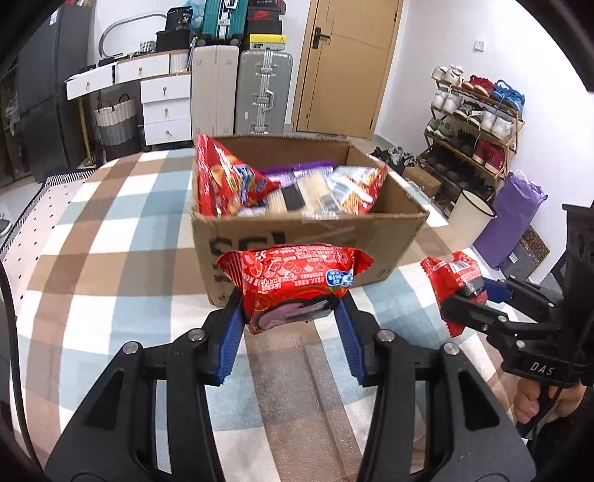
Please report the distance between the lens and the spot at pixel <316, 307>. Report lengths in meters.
0.109 m
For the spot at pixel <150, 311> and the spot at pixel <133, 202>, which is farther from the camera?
the spot at pixel <133, 202>
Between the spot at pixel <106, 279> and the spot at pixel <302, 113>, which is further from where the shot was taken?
the spot at pixel <302, 113>
